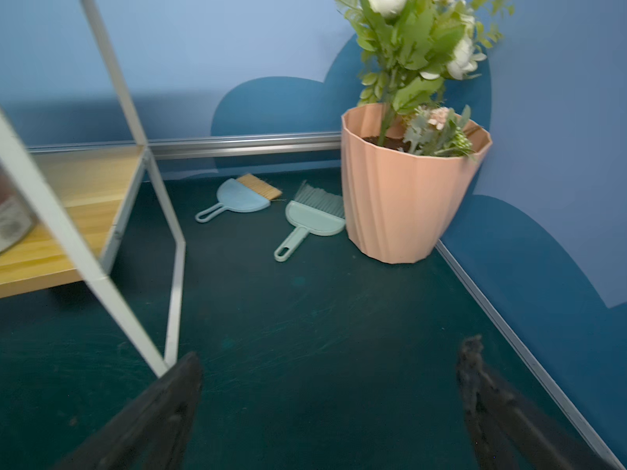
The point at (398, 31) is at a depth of 0.284 meters.
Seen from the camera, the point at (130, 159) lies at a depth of 0.314 meters.
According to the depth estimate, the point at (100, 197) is 0.263 meters from the camera.
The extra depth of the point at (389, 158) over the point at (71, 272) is 0.104 meters.
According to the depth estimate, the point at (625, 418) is 0.249 meters from the camera.
